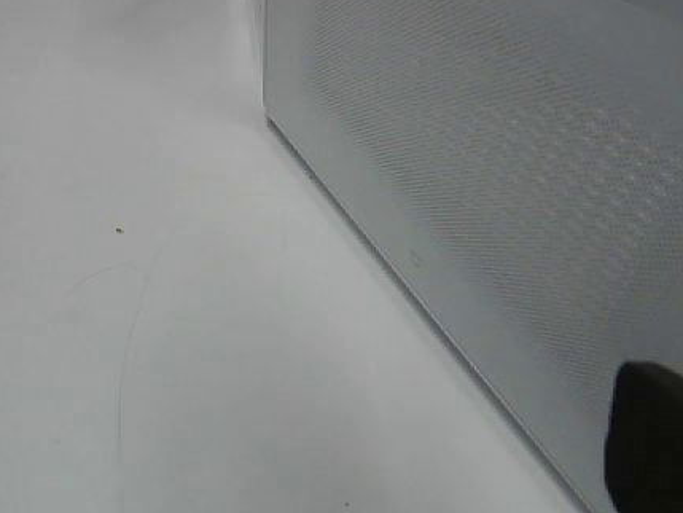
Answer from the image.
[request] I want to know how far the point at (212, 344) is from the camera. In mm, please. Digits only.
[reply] 423
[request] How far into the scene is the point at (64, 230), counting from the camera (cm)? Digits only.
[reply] 46.7
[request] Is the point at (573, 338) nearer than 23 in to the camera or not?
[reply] yes
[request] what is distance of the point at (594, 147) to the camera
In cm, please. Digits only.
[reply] 29.4
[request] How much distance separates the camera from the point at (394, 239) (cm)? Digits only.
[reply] 45.1
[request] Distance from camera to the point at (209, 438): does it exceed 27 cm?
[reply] yes
